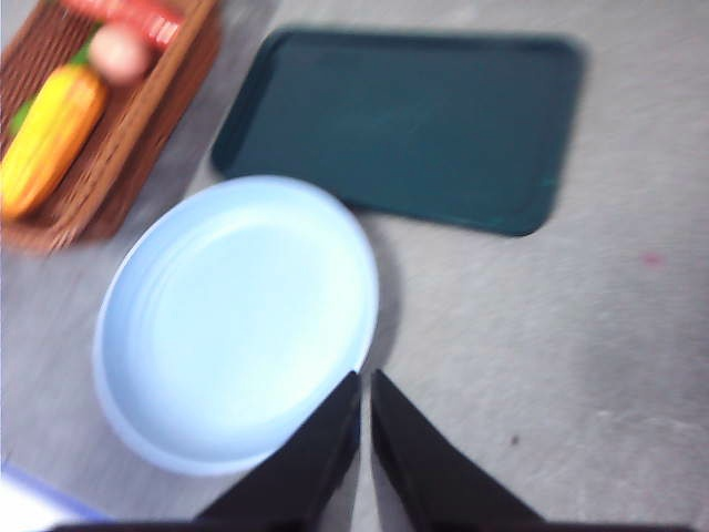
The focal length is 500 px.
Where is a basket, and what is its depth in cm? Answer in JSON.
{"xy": [134, 122], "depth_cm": 36.4}
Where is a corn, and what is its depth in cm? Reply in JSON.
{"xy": [50, 139], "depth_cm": 41.5}
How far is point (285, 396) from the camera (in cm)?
31.5
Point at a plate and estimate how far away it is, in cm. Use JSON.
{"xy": [238, 320], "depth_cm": 34.7}
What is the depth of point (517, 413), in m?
0.28
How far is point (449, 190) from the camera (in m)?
0.34
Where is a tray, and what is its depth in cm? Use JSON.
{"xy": [409, 126], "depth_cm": 37.2}
